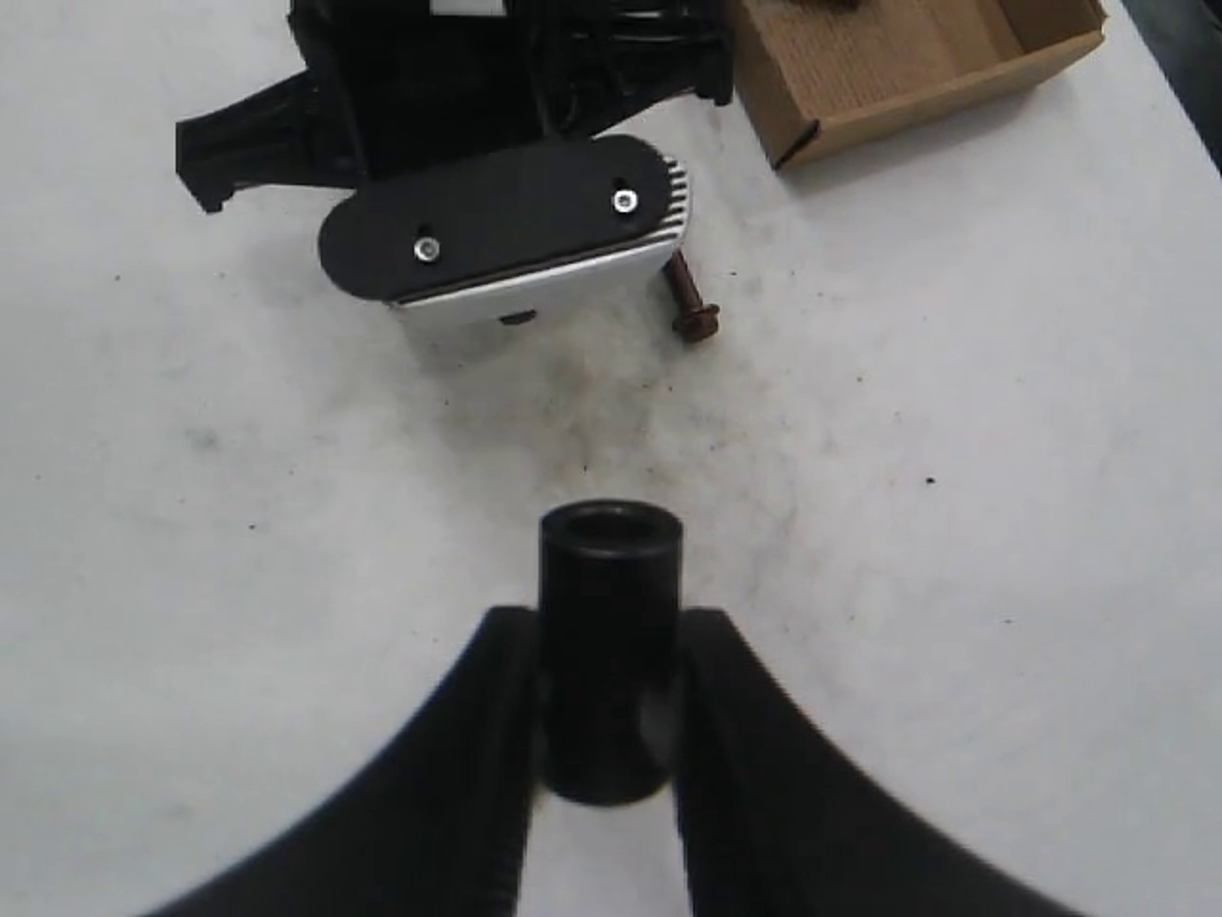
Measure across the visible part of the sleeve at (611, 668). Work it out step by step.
Physical size ≈ 3.6 cm
Opposite edges: (611, 499), (611, 805)
Apparent size = 805 − 499 = 306 px
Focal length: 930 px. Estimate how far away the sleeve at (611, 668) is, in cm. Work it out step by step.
Distance = focal length × physical size / apparent size = 930 × 3.6 / 306 = 10.9 cm
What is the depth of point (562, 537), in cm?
10.9
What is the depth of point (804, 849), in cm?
6.8
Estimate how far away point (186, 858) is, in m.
0.300
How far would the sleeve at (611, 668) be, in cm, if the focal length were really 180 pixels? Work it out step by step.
Distance = focal length × physical size / apparent size = 180 × 3.6 / 306 = 2.1 cm
